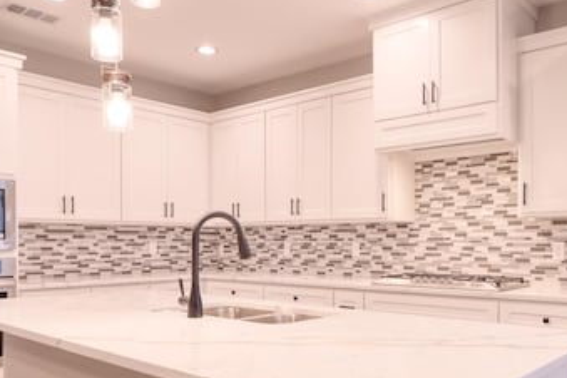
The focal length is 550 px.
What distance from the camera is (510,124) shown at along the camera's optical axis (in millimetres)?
3071

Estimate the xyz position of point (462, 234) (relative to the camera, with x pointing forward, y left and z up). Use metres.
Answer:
(3.61, -1.22, -0.31)

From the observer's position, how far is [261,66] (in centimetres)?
472

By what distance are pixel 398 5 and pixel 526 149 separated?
3.86 ft

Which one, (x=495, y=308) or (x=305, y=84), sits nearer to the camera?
(x=495, y=308)

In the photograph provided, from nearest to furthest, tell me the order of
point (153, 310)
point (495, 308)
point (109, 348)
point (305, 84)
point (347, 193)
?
point (109, 348), point (153, 310), point (495, 308), point (347, 193), point (305, 84)

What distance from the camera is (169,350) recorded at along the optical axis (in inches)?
56.1

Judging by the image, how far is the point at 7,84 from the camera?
382 centimetres

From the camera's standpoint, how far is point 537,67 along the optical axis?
3045 millimetres

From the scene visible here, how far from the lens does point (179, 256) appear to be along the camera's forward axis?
5313 mm

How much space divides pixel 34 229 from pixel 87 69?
135 centimetres

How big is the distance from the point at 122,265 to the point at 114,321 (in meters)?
3.07

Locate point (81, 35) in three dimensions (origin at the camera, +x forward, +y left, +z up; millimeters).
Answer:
(4191, 1397, 1056)

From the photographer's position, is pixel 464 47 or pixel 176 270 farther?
pixel 176 270

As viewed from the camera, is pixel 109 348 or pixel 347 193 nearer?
pixel 109 348

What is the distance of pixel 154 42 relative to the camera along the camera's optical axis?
425 cm

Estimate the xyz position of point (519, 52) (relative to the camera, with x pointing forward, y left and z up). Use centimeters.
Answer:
(312, -136, 78)

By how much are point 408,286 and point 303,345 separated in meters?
1.95

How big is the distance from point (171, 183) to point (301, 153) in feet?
4.11

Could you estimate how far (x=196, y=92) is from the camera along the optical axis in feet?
18.1

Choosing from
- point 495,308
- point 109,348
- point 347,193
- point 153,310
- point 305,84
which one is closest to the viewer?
point 109,348

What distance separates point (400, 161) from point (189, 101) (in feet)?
7.94

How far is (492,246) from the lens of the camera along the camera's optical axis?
11.3 ft
